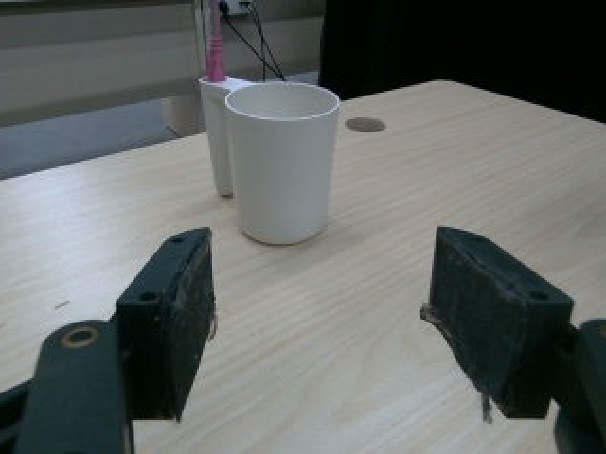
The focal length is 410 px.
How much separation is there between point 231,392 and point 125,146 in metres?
2.029

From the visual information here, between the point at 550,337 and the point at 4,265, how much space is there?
315 millimetres

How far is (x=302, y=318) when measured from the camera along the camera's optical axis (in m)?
0.240

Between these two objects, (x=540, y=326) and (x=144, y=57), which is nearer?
(x=540, y=326)

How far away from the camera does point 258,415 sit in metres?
0.190

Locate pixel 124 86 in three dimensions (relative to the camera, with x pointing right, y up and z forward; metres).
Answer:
(-0.654, 0.515, 1.472)

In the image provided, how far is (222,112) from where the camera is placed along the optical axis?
0.302 meters

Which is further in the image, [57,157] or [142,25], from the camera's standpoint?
[57,157]

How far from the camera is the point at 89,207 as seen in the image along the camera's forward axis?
0.335 metres

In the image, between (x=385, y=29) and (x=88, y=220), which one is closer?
(x=88, y=220)

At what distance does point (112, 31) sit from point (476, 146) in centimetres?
135.2

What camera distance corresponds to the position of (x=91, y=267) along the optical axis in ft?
0.888

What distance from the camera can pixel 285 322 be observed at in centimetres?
23.7

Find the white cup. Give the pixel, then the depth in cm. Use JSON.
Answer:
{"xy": [283, 161], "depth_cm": 25.3}

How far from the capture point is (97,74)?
140.0cm

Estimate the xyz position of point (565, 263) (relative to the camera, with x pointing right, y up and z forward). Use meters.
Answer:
(0.182, -0.026, 0.290)

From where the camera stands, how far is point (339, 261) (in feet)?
0.935

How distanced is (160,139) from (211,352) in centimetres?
203.0
